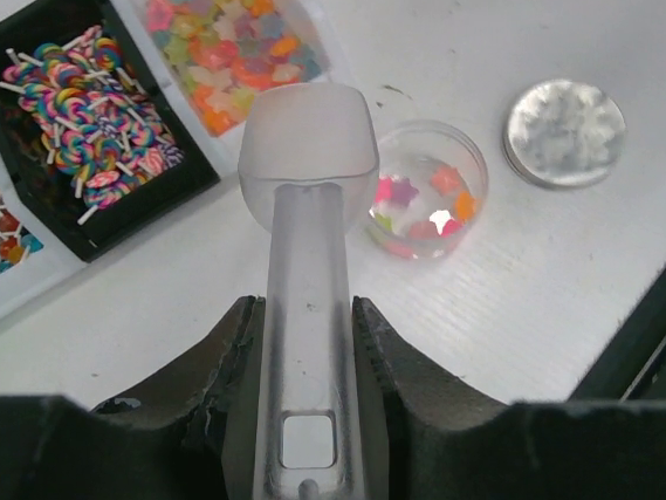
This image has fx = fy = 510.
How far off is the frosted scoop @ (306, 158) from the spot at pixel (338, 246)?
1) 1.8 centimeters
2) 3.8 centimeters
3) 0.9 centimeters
2

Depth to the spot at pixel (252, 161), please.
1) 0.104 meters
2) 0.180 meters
2

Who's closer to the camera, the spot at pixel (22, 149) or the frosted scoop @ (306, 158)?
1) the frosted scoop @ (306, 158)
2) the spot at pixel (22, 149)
1

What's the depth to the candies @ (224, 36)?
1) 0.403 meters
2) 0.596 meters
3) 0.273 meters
1

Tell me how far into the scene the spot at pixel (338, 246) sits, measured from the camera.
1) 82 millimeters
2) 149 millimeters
2

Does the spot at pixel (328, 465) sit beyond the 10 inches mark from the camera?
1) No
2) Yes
1

